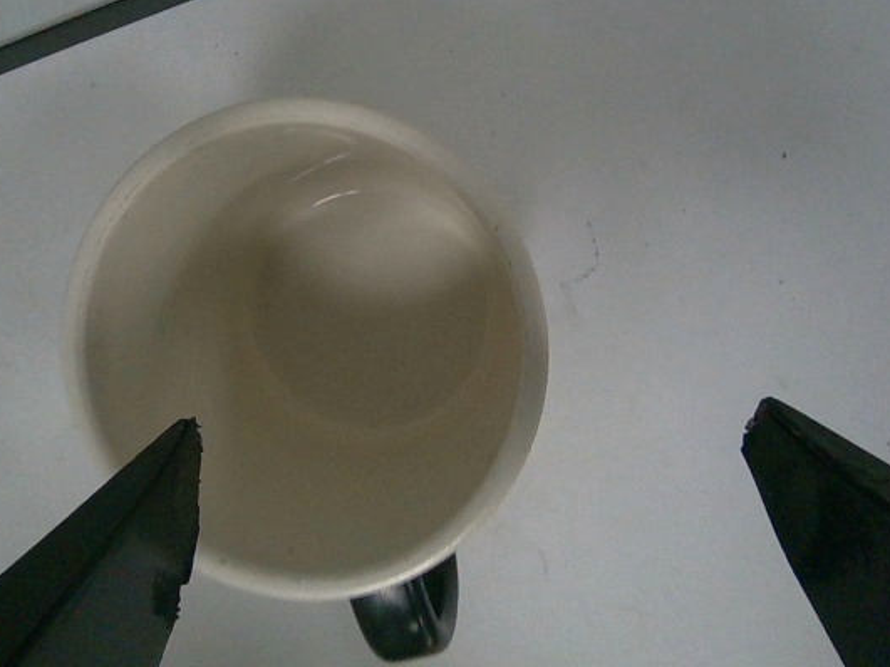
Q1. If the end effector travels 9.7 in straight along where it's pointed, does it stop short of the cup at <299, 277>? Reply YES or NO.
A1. NO

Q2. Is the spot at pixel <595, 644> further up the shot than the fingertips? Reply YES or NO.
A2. NO

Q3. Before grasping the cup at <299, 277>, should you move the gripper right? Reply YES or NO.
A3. NO

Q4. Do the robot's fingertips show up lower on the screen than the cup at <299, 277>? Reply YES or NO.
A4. YES

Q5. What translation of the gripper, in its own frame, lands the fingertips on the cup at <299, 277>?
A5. left 1.5 in, down 1.5 in and forward 4.3 in

